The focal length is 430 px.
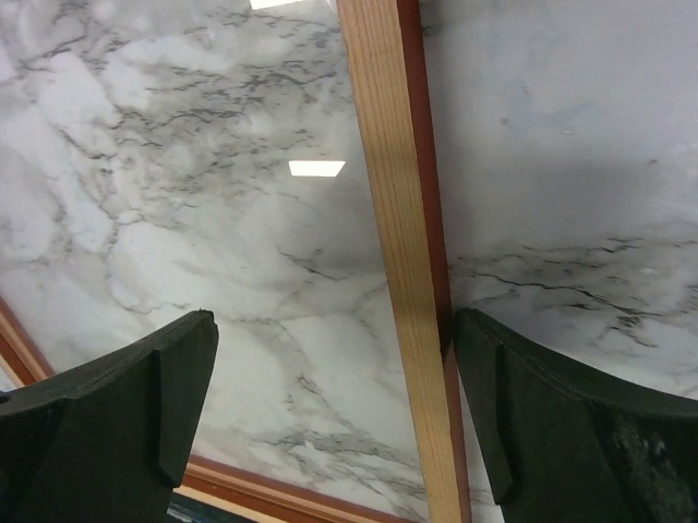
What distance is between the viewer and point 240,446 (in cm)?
26.9

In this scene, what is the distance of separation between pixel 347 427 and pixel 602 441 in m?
0.165

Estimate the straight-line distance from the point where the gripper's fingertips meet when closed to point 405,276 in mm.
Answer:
31

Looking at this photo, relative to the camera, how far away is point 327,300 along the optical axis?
6.81 inches

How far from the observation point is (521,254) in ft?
0.429

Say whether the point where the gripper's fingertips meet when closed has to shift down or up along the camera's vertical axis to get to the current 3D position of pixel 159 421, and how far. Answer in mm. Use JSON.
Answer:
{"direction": "down", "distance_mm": 19}

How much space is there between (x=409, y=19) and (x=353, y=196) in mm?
56

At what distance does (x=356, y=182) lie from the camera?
0.461 ft

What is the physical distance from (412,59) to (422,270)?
59 mm

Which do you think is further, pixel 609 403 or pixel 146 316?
pixel 146 316

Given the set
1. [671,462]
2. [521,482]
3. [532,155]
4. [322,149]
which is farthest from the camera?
[322,149]

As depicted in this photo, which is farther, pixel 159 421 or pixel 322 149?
pixel 322 149

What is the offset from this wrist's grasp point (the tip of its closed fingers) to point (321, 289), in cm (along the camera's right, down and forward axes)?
(-0.6, -1.0, 2.2)

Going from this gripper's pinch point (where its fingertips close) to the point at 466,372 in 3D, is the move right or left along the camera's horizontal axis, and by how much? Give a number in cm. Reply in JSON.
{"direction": "right", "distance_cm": 4.3}

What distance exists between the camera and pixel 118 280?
8.91 inches

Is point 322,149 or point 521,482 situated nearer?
point 521,482

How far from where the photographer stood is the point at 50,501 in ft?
0.225

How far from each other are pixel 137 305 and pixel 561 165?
0.703ft

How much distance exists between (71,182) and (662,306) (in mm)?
240

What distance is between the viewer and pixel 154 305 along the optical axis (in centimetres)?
22.5

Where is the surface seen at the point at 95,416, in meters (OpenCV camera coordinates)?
(-0.048, 0.028, 0.079)

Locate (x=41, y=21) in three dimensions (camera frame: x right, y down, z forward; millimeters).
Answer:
(-114, -90, 157)

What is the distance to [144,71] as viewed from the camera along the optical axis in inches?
5.91

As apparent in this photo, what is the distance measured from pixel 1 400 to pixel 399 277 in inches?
3.99

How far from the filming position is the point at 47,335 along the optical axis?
297 mm

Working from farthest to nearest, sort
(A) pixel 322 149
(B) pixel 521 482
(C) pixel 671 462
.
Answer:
1. (A) pixel 322 149
2. (B) pixel 521 482
3. (C) pixel 671 462

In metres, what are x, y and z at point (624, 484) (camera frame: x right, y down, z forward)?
(0.039, 0.031, 0.060)
